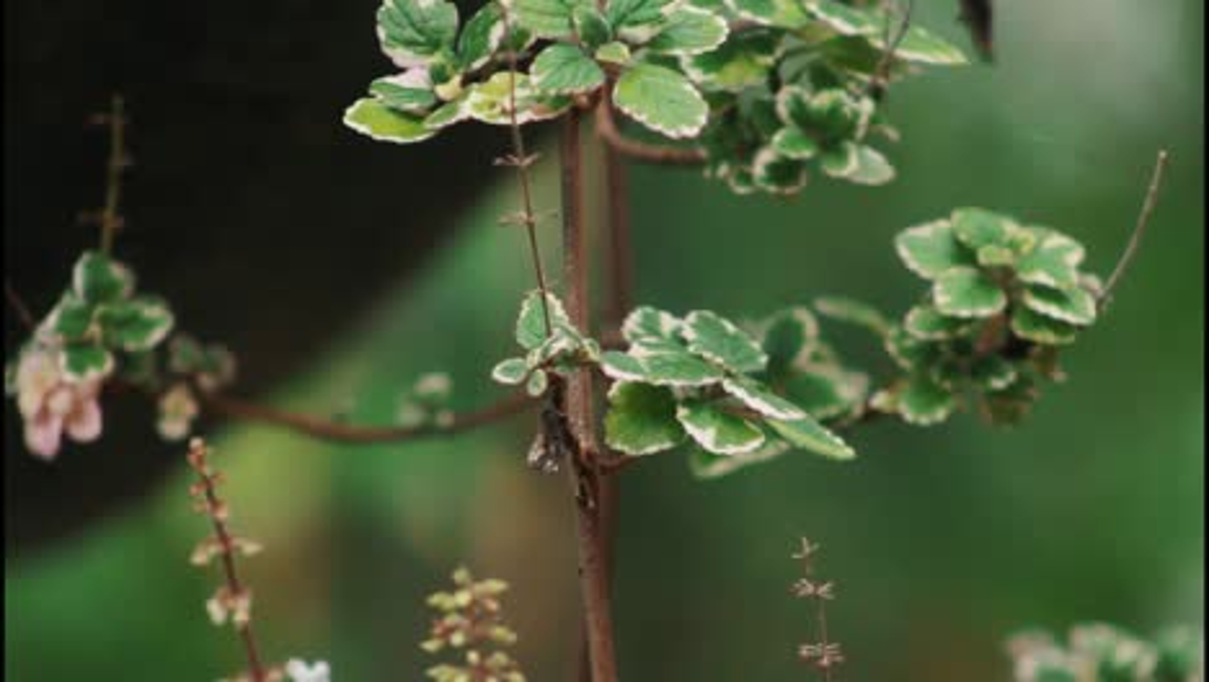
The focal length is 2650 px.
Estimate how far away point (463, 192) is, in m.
0.807
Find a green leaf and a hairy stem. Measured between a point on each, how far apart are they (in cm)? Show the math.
Green leaf: pixel (734, 461), depth: about 64.2 cm
Hairy stem: pixel (114, 171), depth: about 66.3 cm
Offset across the image: about 17.0 cm
Depth offset = 66.3 - 64.2 = 2.1 cm
Distance = sqrt(offset across the image^2 + depth offset^2) = sqrt(17.0^2 + 2.1^2) = 17.1 cm
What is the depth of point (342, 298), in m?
0.825
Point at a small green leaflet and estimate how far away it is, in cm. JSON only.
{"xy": [660, 102], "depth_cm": 53.9}
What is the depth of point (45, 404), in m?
0.665
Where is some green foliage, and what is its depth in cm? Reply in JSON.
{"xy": [722, 388], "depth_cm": 56.2}
